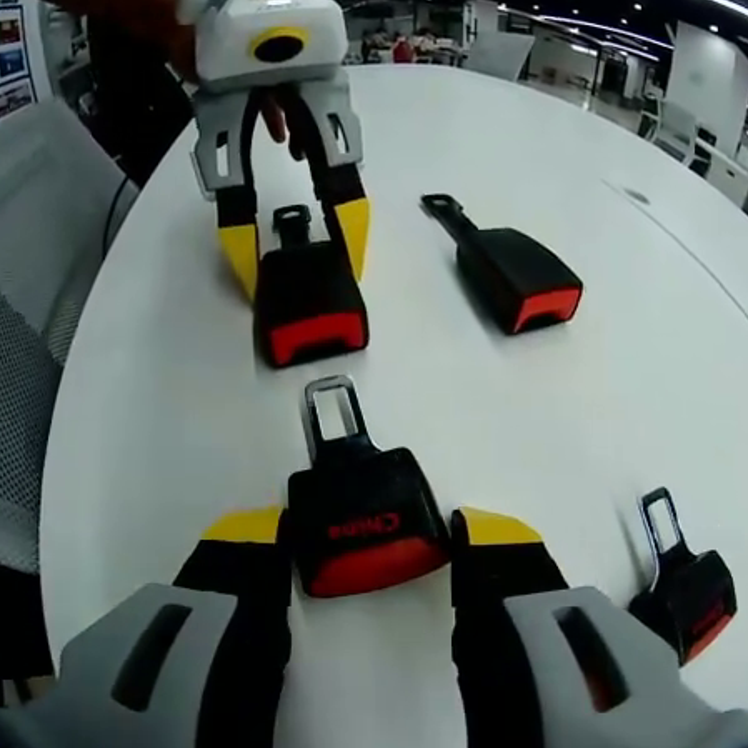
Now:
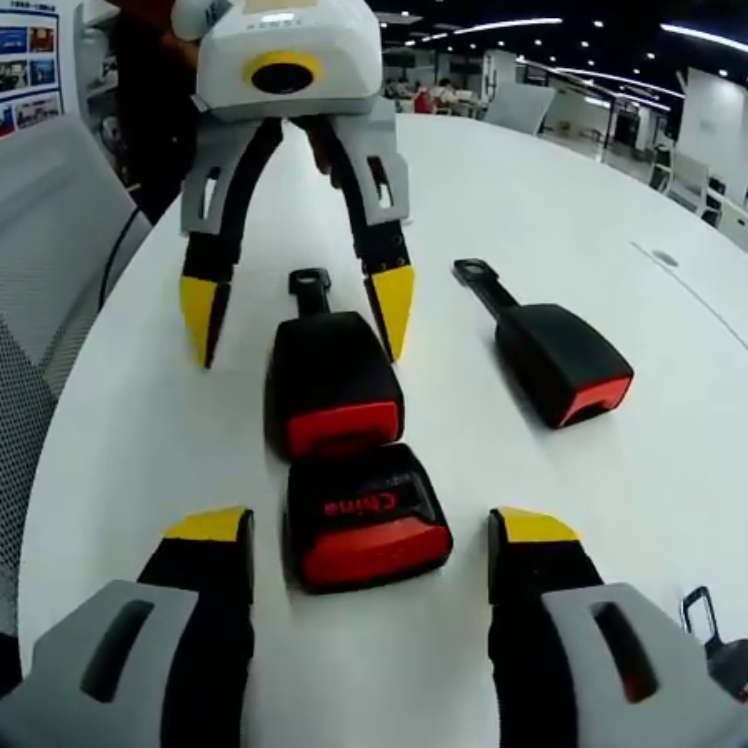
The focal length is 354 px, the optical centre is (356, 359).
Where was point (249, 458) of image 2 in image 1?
[240, 370]
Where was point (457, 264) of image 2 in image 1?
[424, 198]
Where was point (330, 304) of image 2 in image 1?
[310, 234]
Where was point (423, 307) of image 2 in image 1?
[391, 237]
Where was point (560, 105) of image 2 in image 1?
[544, 53]
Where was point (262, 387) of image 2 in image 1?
[249, 312]
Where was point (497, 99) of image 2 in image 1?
[477, 47]
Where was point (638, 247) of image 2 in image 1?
[609, 185]
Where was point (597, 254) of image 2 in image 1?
[565, 189]
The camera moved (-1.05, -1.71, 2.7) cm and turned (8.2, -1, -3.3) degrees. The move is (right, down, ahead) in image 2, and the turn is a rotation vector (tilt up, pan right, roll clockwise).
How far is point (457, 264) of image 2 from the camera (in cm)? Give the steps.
Same point in image 1: (424, 198)
Lens distortion: too large to triangulate
Estimated depth: about 26.1 cm
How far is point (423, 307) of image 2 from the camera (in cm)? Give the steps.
Same point in image 1: (391, 237)
Lens distortion: small
With the camera's turn undone = (391, 237) rotated by (-8.2, 1, 3.3) degrees = (401, 293)
Parallax in x = 401 - 423 = -22 px
Pixels from centre = 401 - 356 = 45 px
Depth = (focal length * move right - pixels from centre * move ahead) / parallax = (354 * (-1.05) - 45 * 2.7) / (-22) = (-371.7 - 121.5) / (-22) = -493.2 / (-22) = 22.4 cm
